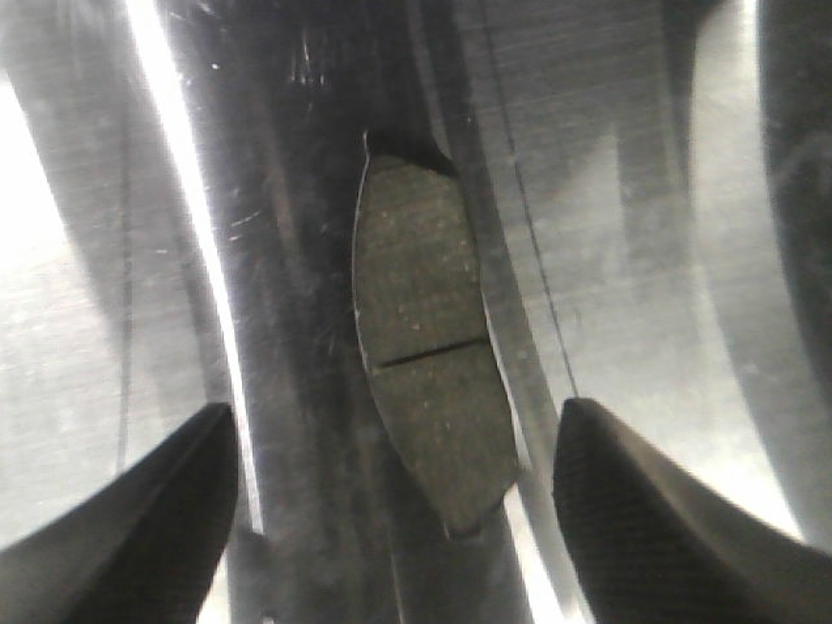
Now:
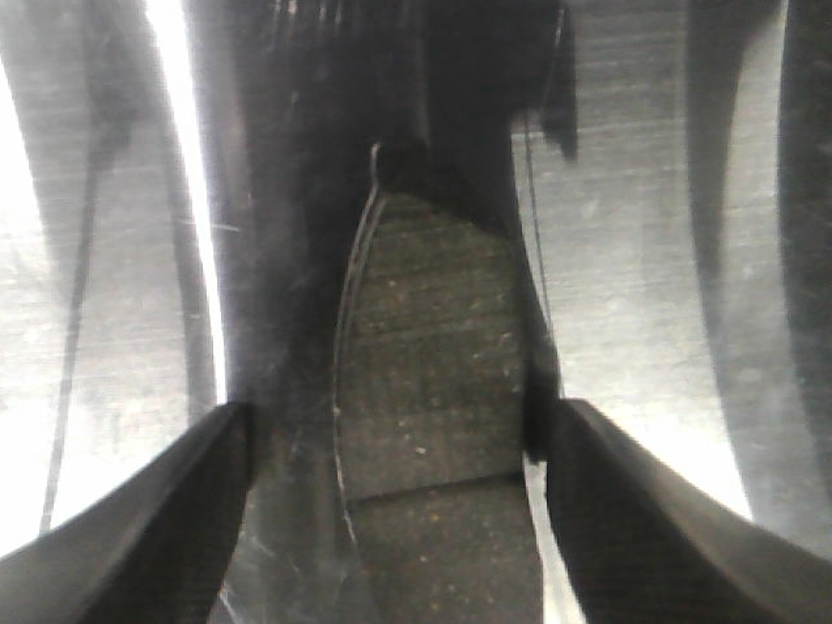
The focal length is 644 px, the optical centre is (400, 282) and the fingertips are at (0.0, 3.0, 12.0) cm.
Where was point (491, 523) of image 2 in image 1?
[469, 376]
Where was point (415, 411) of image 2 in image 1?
[409, 300]
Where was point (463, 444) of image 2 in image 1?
[444, 320]
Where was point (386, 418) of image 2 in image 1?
[390, 307]
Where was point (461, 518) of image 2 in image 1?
[448, 373]
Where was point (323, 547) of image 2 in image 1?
[358, 417]
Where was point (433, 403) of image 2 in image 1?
[420, 293]
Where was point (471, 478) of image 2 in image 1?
[452, 344]
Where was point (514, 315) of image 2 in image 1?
[467, 228]
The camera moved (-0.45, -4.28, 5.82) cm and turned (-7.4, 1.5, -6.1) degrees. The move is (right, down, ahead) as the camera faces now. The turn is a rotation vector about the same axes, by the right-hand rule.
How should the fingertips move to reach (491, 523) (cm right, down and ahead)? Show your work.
Match in image 1: (469, 376)
Lens distortion: small
Without the rotation = (469, 376) rotated by (7.4, -1.5, 6.1) degrees = (445, 298)
Shift in y = 298 − 523 = -225 px
Pixels from centre = 298 − 282 = 16 px
Depth = (focal length × move down − pixels from centre × move ahead) ÷ shift = (644 × (-4.28) − 16 × 5.82) ÷ (-225) = (-2756.32 − 93.12) ÷ (-225) = -2849.44 ÷ (-225) = 12.7 cm
Right of the camera = (x − centre x) × depth ÷ focal length = (491 − 400) × 12.7 ÷ 644 = 1.8 cm
Down from the camera = (y − centre y) × depth ÷ focal length = (523 − 282) × 12.7 ÷ 644 = 4.8 cm
From the fingertips = (right, down, depth) − fingertips = (1.8, 4.8, 12.7) − (0.0, 3.0, 12.0) = (1.8, 1.8, 0.7) cm
Would closing now pinch that exact spot? no
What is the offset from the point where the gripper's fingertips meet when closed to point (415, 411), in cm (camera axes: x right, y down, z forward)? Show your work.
Match in image 1: (409, 300)
Lens distortion: small
Without the rotation = (409, 300) rotated by (7.4, -1.5, 6.1) degrees = (395, 217)
Shift in y = 217 − 411 = -194 px
Pixels from centre = 217 − 282 = -65 px
Depth = (focal length × move down − pixels from centre × move ahead) ÷ shift = (644 × (-4.28) − (-65) × 5.82) ÷ (-194) = (-2756.32 − (-378.3)) ÷ (-194) = -2378.02 ÷ (-194) = 12.3 cm
Right of the camera = (x − centre x) × depth ÷ focal length = (415 − 400) × 12.3 ÷ 644 = 0.3 cm
Down from the camera = (y − centre y) × depth ÷ focal length = (411 − 282) × 12.3 ÷ 644 = 2.5 cm
From the fingertips = (right, down, depth) − fingertips = (0.3, 2.5, 12.3) − (0.0, 3.0, 12.0) = (0.3, -0.5, 0.3) cm
Would closing now pinch that exact spot? yes
